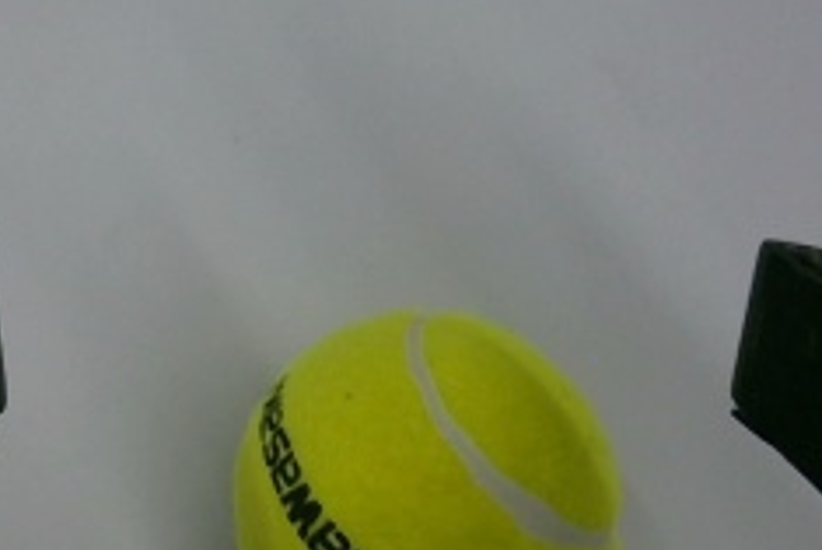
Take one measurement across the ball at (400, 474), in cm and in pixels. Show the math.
True size ≈ 6.1 cm
Opposite edges: (236, 474), (617, 474)
Apparent size = 617 − 236 = 381 px
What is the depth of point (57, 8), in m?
0.20
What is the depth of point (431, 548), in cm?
10.6
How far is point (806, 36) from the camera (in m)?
0.22
